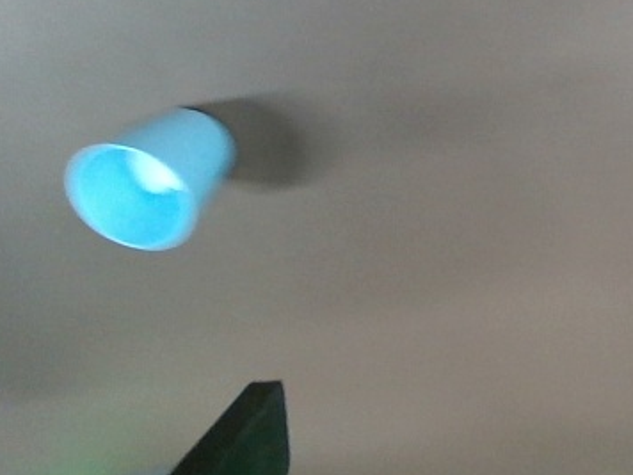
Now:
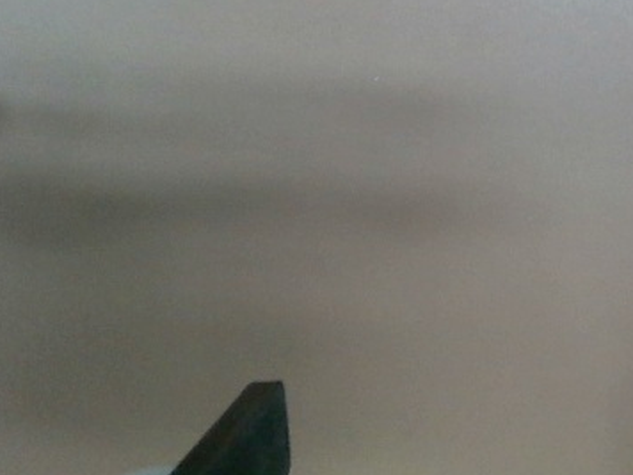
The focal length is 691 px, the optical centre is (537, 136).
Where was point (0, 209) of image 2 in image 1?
[368, 219]
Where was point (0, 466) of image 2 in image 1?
[448, 443]
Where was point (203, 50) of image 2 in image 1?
out of view
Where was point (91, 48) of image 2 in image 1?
[406, 20]
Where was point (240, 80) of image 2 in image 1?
[591, 3]
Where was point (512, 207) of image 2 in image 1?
out of view
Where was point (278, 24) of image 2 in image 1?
out of view
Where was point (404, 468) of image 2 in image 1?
out of view
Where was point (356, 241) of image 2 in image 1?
out of view
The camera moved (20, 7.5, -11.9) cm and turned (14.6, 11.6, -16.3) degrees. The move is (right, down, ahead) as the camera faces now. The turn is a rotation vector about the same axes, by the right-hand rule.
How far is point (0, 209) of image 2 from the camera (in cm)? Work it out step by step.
Match in image 1: (368, 219)
Lens distortion: too large to triangulate
Depth by eye ≈ 58.9 cm
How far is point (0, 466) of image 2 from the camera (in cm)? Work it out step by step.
Match in image 1: (448, 443)
Lens distortion: small
With the camera's turn undone = (448, 443) rotated by (-14.6, -11.6, 16.3) degrees = (138, 644)
Shift in y = 644 - 466 = 178 px
Pixels from centre = 644 - 136 = 508 px
Depth = (focal length × move down - pixels from centre × move ahead) / shift = (691 × 7.5 - 508 × (-11.9)) / 178 = (5182.5 - (-6045.2)) / 178 = 11227.7 / 178 = 63.1 cm
